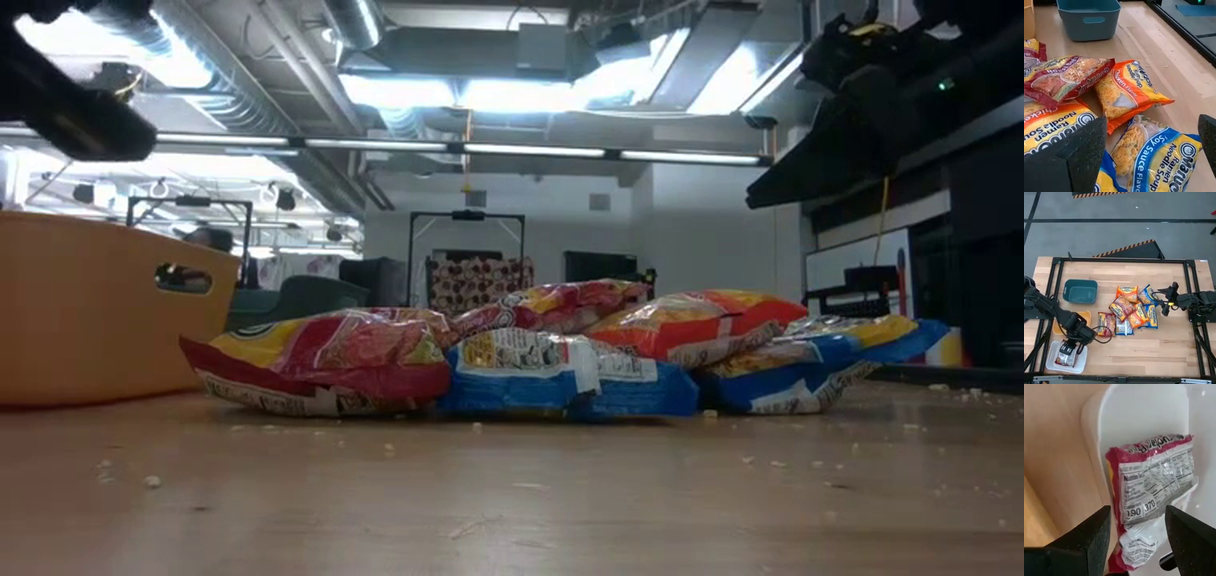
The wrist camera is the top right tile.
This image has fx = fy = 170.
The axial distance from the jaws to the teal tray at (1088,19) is 0.322 m.
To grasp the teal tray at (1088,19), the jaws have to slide left.
